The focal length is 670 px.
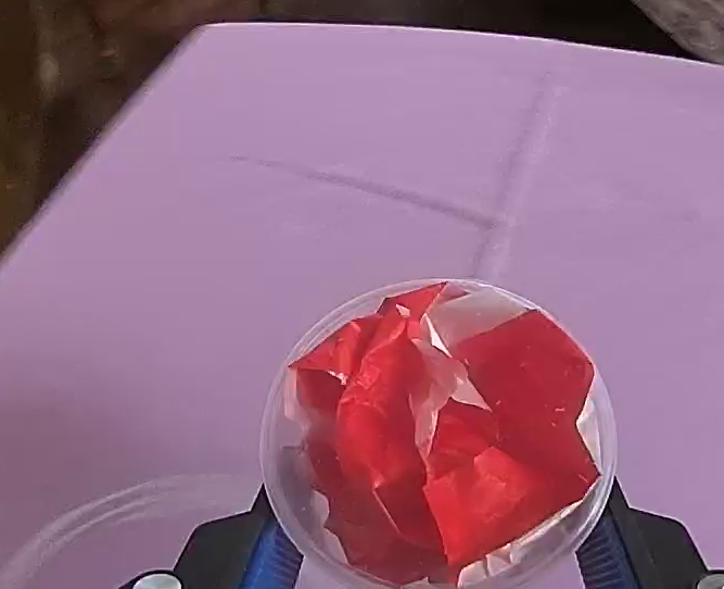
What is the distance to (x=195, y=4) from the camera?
1.55 metres

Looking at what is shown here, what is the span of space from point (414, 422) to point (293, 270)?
15.4cm

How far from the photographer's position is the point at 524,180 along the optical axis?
25.5 cm

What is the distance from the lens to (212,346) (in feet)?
0.78

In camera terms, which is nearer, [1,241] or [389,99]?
[389,99]

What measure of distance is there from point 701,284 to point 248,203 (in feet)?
0.60

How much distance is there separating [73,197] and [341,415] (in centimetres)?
26.1

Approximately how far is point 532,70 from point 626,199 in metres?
0.10

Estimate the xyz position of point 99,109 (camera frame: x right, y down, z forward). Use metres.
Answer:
(-0.578, -0.396, 1.333)

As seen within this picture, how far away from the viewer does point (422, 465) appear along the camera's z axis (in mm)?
99

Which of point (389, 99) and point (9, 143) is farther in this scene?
point (9, 143)

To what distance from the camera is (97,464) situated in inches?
8.52

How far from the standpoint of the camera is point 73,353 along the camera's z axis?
0.25 metres

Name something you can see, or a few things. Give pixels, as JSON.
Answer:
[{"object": "clear cup", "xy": [441, 441]}]

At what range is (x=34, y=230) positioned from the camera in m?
0.30

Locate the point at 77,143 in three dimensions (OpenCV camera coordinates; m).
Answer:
(-0.593, -0.305, 1.267)

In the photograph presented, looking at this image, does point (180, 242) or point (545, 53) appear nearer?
point (180, 242)

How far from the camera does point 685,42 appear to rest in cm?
75.8
